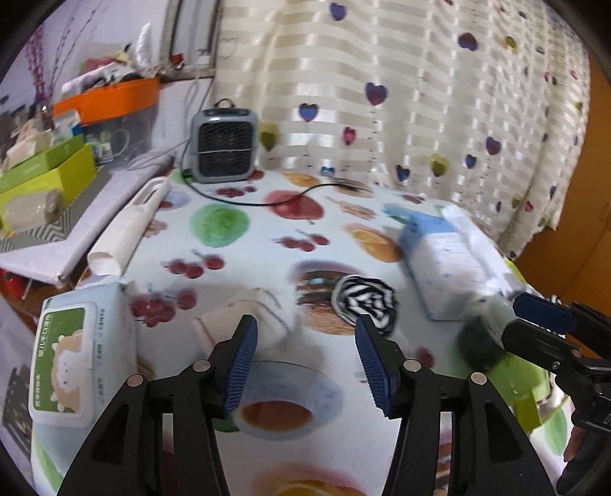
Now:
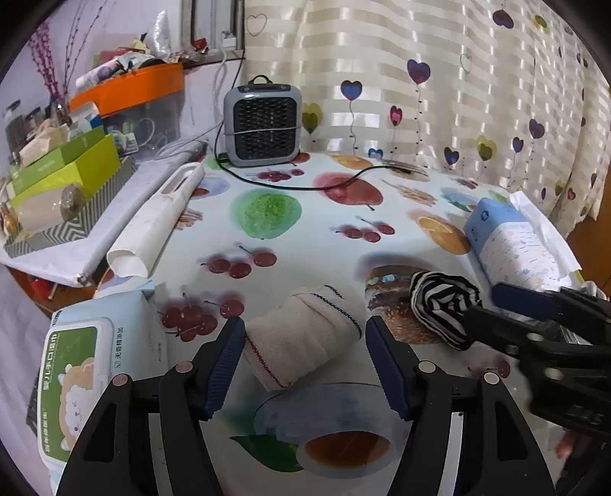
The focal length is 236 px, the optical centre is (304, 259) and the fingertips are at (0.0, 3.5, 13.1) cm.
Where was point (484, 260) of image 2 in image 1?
[413, 267]
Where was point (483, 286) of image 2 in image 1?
[408, 288]
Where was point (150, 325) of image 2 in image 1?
[124, 312]
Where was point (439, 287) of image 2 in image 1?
[357, 287]
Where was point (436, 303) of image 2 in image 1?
[353, 301]
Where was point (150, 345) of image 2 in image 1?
[123, 327]
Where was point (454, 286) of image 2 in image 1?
[371, 287]
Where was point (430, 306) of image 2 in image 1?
[347, 303]
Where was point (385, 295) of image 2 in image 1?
[312, 294]
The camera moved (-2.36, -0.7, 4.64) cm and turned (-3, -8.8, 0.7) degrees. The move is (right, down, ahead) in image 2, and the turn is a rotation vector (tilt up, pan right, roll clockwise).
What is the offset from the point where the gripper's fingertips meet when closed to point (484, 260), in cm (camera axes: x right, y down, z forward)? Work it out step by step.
Match in image 1: (413, 267)
Lens distortion: too large to triangulate
Depth ≈ 21.0 cm
Right of the camera ≈ 20.4 cm
Down from the camera ≈ 0.1 cm
Offset = (right, down, depth) - fingertips = (20.4, 0.1, 21.0) - (0.0, 3.5, 13.1) = (20.4, -3.4, 7.9) cm
Between the fingers? no
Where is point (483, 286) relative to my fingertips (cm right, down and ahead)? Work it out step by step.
Match in image 1: (408, 288)
Lens distortion: too large to triangulate
Depth ≈ 20.0 cm
Right of the camera ≈ 19.3 cm
Down from the camera ≈ 2.9 cm
Offset = (right, down, depth) - fingertips = (19.3, 2.9, 20.0) - (0.0, 3.5, 13.1) = (19.3, -0.6, 6.9) cm
Between the fingers? no
